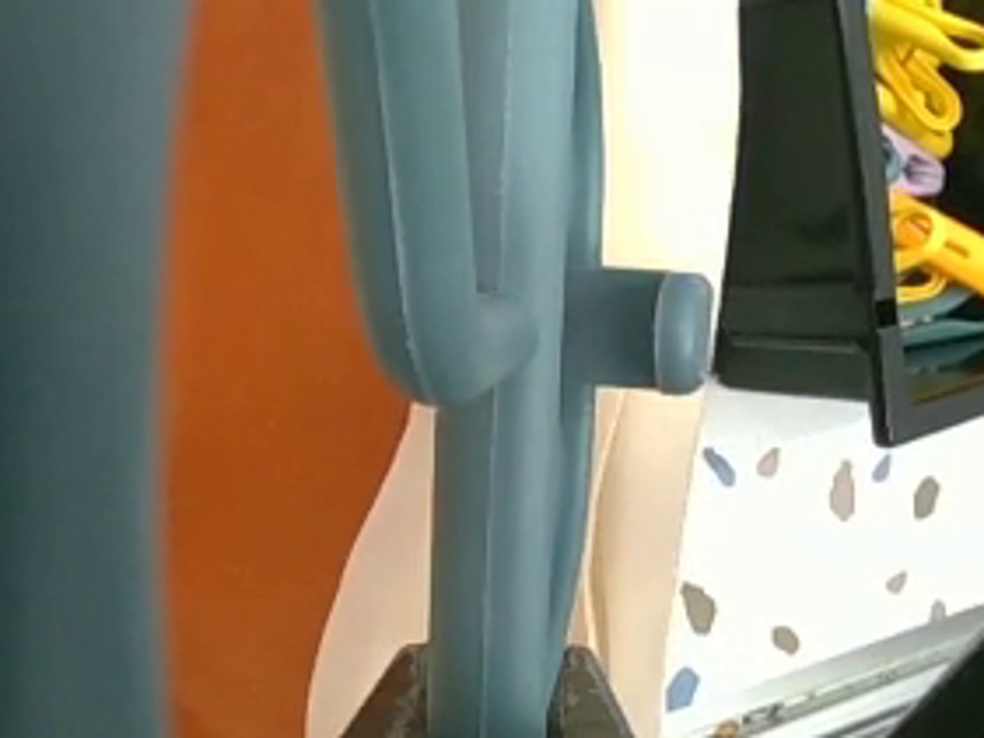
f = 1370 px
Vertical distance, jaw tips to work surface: 20.0 centimetres.
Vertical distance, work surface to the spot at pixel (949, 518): 0.0 centimetres.
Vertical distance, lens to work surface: 32.5 centimetres.
